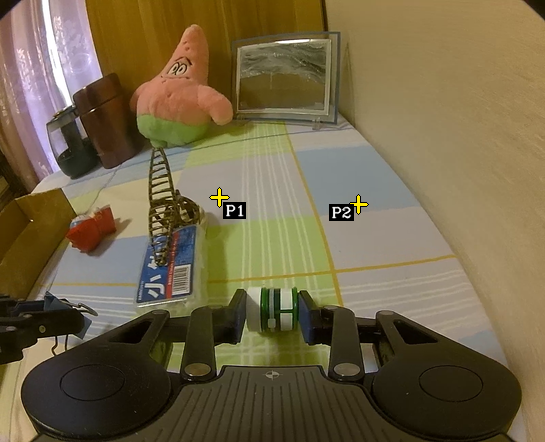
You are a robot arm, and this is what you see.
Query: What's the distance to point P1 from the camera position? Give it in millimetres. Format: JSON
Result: {"estimate_mm": 301}
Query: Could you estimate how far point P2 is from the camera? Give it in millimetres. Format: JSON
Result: {"estimate_mm": 255}
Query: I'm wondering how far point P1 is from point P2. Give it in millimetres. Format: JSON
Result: {"estimate_mm": 160}
